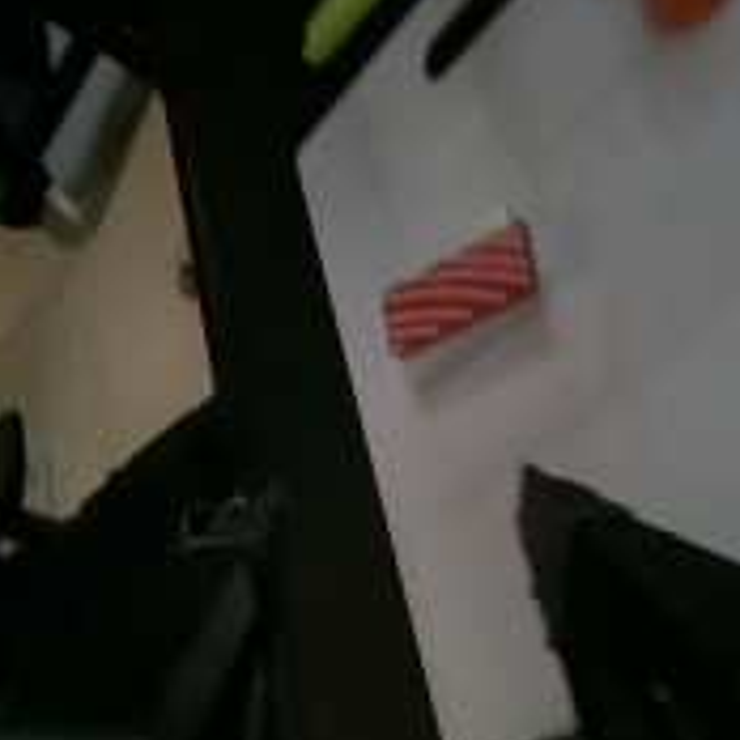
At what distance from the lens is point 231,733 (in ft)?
0.356

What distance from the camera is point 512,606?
11.92 inches

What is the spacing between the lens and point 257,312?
17.83 inches

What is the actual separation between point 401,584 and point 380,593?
1.4 cm

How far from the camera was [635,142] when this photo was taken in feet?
0.993

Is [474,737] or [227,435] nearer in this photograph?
[474,737]

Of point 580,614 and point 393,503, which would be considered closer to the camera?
point 580,614

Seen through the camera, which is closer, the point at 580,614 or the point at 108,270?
the point at 580,614

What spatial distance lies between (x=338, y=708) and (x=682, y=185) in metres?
0.260

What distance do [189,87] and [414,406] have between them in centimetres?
31.8

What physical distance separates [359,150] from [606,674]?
333 millimetres

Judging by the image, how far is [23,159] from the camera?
2.302 ft

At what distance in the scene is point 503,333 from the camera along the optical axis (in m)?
0.329

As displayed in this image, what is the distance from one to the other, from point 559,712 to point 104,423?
6.121 ft

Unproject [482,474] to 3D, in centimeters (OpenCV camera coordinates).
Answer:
(5.5, 3.8, 32.4)

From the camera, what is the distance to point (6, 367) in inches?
96.04

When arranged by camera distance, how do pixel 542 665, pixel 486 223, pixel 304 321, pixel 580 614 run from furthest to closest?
pixel 304 321 → pixel 486 223 → pixel 542 665 → pixel 580 614

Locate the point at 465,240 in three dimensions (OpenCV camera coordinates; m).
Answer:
(0.050, -0.050, 0.352)

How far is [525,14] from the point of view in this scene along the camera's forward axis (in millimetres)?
352

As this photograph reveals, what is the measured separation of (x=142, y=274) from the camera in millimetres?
1938

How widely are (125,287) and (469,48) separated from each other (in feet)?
5.894

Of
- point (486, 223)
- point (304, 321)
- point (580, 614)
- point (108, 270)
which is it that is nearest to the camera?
point (580, 614)

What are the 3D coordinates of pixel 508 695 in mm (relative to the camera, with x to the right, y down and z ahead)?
(63, 111, 298)
